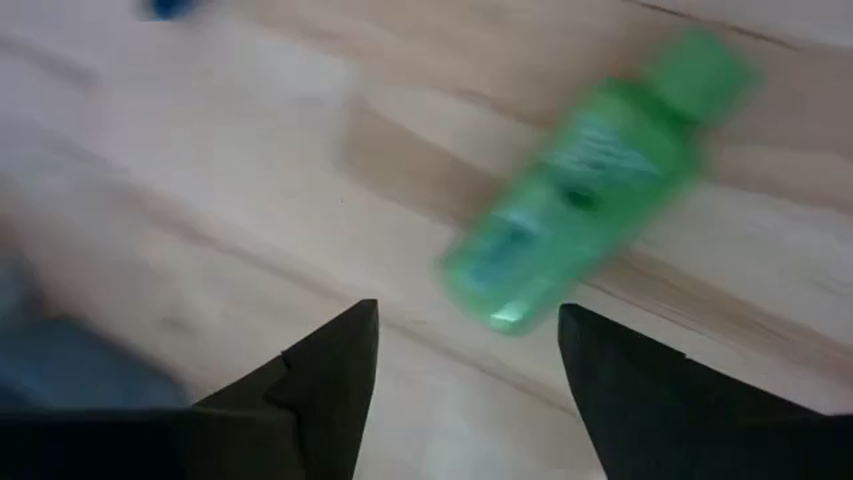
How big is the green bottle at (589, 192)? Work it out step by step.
Real size ≈ 9.2 cm
Edges: (479, 315), (723, 43)
Size in pixels = √((723 − 479)² + (315 − 43)²) = 365 px
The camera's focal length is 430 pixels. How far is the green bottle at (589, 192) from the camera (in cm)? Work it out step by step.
Depth = focal length × real size / size in pixels = 430 × 9.2 / 365 = 10.8 cm
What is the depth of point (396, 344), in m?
0.185
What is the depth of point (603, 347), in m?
0.084
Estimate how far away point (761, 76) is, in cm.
10.9
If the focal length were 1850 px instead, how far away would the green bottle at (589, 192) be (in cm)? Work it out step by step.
Depth = focal length × real size / size in pixels = 1850 × 9.2 / 365 = 46.6 cm
